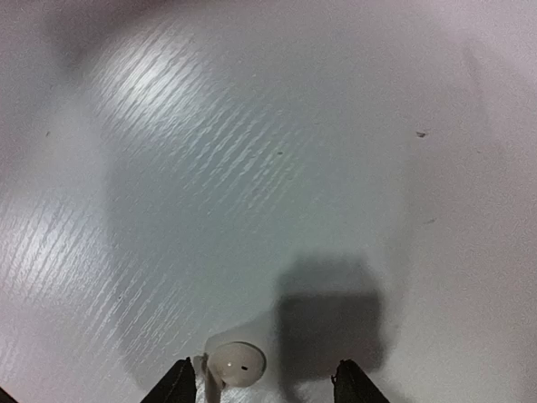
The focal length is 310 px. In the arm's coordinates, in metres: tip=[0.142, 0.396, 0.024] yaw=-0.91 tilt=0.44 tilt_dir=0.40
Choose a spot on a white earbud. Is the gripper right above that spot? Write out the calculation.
White earbud: at (236, 365)
Going straight down, the gripper lands at: (263, 361)
Gap right in the picture ≈ -0.010 m
Gap up in the picture ≈ -0.001 m
Picture right, in the arm's axes = (cos(yaw), sin(yaw)) = (cos(-0.91), sin(-0.91)) = (0.614, -0.790)
Picture up, in the arm's axes = (-sin(yaw), cos(yaw)) = (0.790, 0.614)
Move = gap right · picture right + gap up · picture up = -0.010 · (0.614, -0.790) + (-0.001) · (0.790, 0.614) = (-0.007, 0.007) m
Target = tip + move = (0.142, 0.396) + (-0.007, 0.007) = (0.135, 0.403) m
Length of the move = √((-0.007)² + 0.007²) = 0.010 m
Lined up (within 0.02 m)? 0.010 < 0.02, so yes
